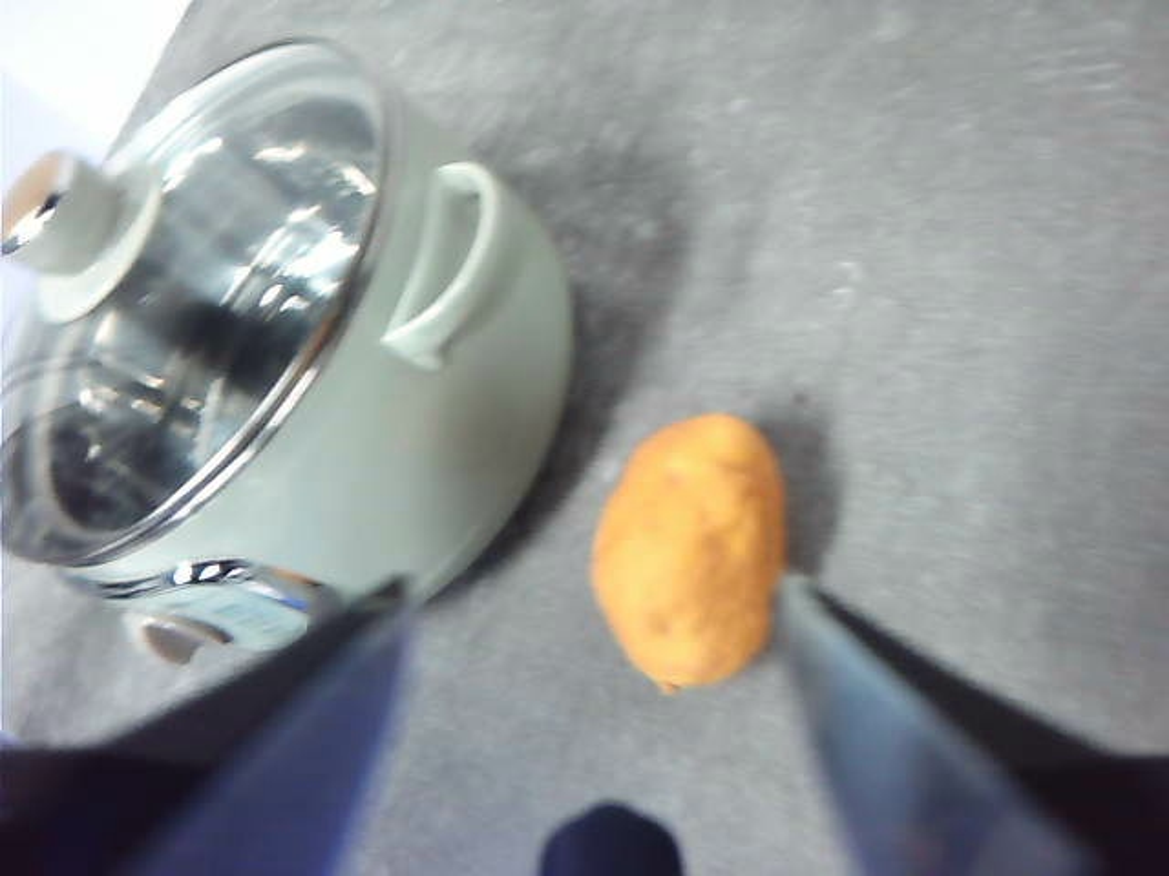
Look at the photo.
Prompt: Would the potato at (695, 544) make it through a 1.7 inches-wide passage?
Response: no

Prompt: Which is nearer to the camera, would you say: the table at (950, 274) or the potato at (695, 544)?
Response: potato

Prompt: Give me the range from the camera to the pot at (368, 420). Answer in inches.
Response: 11.1

